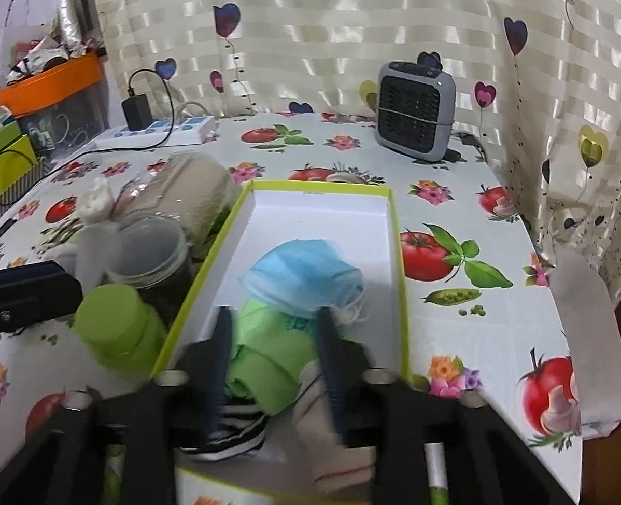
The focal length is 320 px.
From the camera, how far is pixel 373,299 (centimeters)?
25.7

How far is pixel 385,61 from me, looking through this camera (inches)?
18.8

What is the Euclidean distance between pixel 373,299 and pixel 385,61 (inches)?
17.2

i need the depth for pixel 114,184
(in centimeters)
42.2

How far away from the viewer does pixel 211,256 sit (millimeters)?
253

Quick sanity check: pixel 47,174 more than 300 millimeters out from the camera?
Yep.

